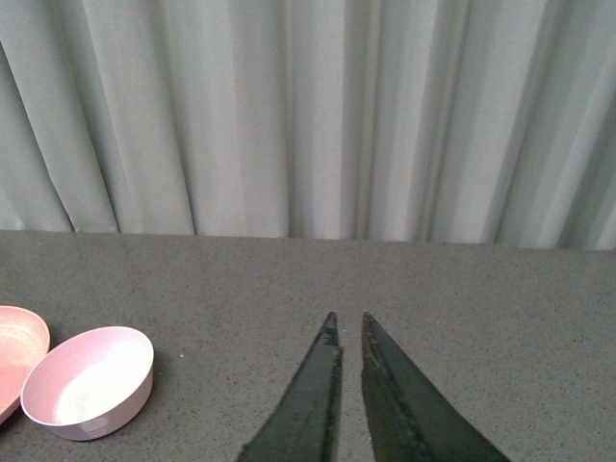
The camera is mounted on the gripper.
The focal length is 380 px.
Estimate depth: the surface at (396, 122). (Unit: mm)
608 mm.

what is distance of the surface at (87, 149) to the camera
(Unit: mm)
631 mm.

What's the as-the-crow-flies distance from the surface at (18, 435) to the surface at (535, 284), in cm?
68.1 cm.

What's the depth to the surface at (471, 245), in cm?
67.8 cm.

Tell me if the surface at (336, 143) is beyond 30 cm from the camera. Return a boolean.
True

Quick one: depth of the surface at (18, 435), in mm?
380 mm.

